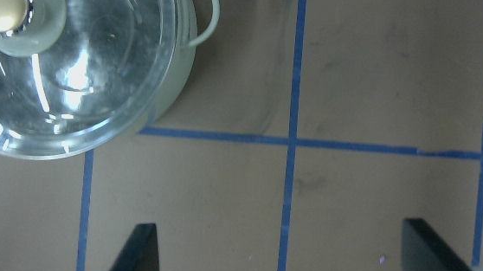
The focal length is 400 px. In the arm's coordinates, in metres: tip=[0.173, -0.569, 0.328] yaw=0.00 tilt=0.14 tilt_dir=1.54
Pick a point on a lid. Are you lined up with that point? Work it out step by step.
Lid: pixel (30, 63)
Spot straight below the gripper: (257, 141)
Gap right in the image ~ -0.236 m
Gap up in the image ~ 0.093 m
Image right, in the arm's axes = (cos(yaw), sin(yaw)) = (cos(0.00), sin(0.00)) = (1.000, 0.000)
Image up, in the arm's axes = (-sin(yaw), cos(yaw)) = (0.000, 1.000)
Move = gap right * image right + gap up * image up = -0.236 * (1.000, 0.000) + 0.093 * (0.000, 1.000) = (-0.236, 0.093) m
Goal = tip + move = (0.173, -0.569) + (-0.236, 0.093) = (-0.063, -0.476) m
Length of the move = sqrt((-0.236)**2 + 0.093**2) = 0.254 m
Lined up (within 0.02 m)? 0.254 >= 0.02, so no
